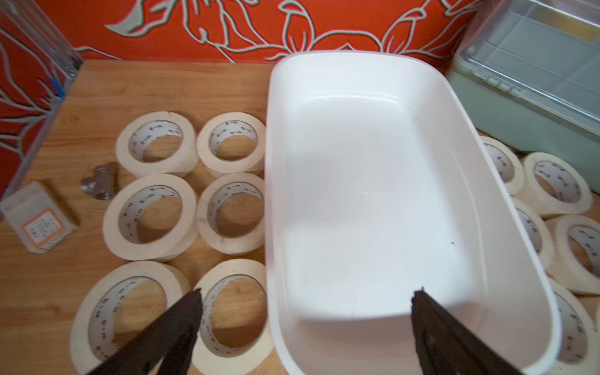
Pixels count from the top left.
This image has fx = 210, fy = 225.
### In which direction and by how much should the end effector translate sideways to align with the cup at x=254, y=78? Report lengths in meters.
I don't see any cup in this image.

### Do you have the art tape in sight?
yes

